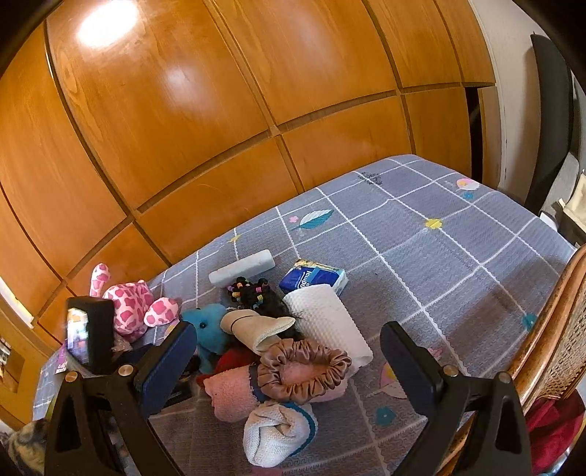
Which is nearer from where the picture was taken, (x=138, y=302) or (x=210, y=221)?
(x=138, y=302)

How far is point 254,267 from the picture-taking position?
12.52 inches

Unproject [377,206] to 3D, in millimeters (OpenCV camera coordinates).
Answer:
(160, -88, 376)

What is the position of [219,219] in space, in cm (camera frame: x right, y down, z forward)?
(-16.4, -8.6, 51.8)

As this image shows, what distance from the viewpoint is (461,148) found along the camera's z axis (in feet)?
1.920

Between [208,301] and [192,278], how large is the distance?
3.82 inches

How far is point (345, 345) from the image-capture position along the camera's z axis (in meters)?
0.183

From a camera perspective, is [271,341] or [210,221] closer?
[271,341]

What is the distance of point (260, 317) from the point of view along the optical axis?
8.65 inches

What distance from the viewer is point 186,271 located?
45.7 cm

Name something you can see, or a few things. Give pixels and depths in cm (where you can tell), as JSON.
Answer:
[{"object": "pink rolled towel", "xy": [231, 395], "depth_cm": 15.7}, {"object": "white rolled cloth", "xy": [278, 436], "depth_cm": 10.8}, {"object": "brown scrunchie", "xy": [304, 370], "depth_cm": 16.5}, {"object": "white bar", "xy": [242, 273], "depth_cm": 32.0}, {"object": "wicker chair", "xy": [549, 337]}, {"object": "beige sock", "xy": [256, 326], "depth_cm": 19.6}]

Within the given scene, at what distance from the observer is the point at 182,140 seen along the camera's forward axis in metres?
0.394

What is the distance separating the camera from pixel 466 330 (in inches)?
6.64

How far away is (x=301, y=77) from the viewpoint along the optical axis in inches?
15.04

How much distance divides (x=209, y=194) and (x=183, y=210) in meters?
0.073

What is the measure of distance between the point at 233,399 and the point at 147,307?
30.6cm

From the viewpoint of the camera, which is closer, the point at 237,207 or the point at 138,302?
the point at 138,302

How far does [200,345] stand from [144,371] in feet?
0.701
